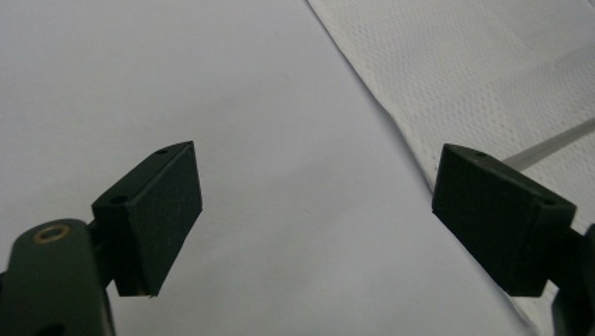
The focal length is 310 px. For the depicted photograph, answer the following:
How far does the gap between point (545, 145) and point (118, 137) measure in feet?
1.013

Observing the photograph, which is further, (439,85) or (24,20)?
(439,85)

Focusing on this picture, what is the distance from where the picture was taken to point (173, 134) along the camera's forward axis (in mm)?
181

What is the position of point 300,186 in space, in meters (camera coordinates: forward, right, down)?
(0.183, 0.002, 0.011)

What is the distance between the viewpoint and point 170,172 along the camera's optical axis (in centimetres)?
8.5

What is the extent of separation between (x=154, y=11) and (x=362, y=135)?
0.175 m

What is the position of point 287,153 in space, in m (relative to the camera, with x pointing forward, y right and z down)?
(0.191, -0.006, -0.009)

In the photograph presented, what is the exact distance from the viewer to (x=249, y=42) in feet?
0.741

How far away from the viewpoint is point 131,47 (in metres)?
0.202

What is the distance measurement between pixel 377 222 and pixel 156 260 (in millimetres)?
135

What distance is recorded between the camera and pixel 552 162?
236 mm

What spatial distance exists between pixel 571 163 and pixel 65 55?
372 millimetres

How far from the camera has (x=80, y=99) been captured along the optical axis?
0.178 m

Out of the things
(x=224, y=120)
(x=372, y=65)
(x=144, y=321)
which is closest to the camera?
(x=144, y=321)

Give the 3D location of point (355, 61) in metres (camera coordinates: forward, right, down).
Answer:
(0.240, 0.045, -0.084)

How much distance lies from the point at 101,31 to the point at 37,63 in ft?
0.144

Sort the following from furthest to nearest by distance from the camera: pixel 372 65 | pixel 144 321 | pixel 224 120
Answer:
pixel 372 65 > pixel 224 120 > pixel 144 321

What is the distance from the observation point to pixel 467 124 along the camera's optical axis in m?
0.236

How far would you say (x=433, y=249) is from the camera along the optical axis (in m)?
0.182

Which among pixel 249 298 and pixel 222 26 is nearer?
pixel 249 298

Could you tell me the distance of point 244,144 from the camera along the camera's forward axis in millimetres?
187

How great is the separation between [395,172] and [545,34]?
27.2 centimetres

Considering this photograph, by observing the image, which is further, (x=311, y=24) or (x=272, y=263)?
(x=311, y=24)
